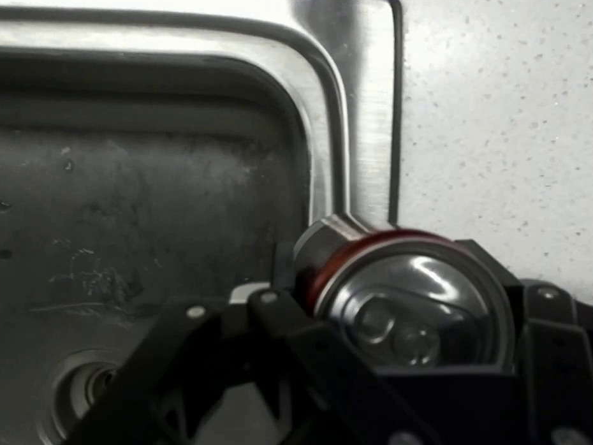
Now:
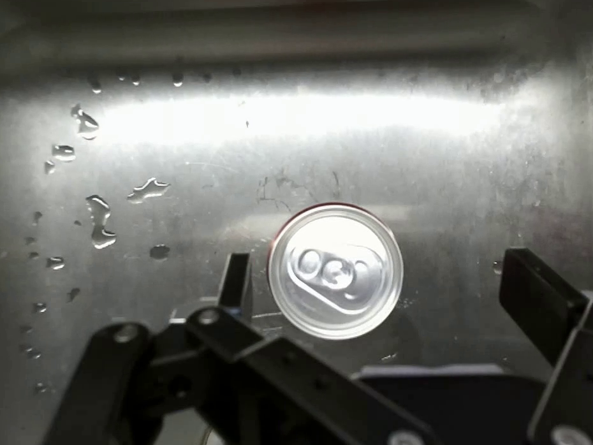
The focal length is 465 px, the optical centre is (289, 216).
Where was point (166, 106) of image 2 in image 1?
[8, 149]
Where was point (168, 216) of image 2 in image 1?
[11, 229]
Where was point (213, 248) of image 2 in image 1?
[44, 254]
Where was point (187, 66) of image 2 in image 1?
[24, 120]
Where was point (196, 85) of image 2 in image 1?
[31, 134]
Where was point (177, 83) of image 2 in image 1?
[16, 132]
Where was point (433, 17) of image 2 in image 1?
[199, 104]
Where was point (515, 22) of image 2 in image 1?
[257, 113]
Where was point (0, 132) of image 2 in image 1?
out of view
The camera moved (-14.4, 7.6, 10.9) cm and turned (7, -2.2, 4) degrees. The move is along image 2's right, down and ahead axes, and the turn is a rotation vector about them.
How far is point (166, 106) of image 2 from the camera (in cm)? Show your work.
Match in image 1: (8, 149)
Lens distortion: small
With the camera's turn undone = (8, 149) rotated by (-7, 2.2, -4) degrees = (32, 226)
Parallax in x = 32 − 166 = -134 px
Pixels from centre = 32 − 289 = -257 px
Depth = (focal length × move right − pixels from centre × move ahead) / parallax = (465 × (-14.4) − (-257) × 10.9) / (-134) = (-6696 − (-2801.3)) / (-134) = -3894.7 / (-134) = 29.1 cm
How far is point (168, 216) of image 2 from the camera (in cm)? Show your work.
Match in image 1: (11, 229)
Lens distortion: small
With the camera's turn undone = (11, 229) rotated by (-7, 2.2, -4) degrees = (35, 304)
Parallax in x = 35 − 168 = -133 px
Pixels from centre = 35 − 289 = -254 px
Depth = (focal length × move right − pixels from centre × move ahead) / parallax = (465 × (-14.4) − (-254) × 10.9) / (-133) = (-6696 − (-2768.6)) / (-133) = -3927.4 / (-133) = 29.5 cm
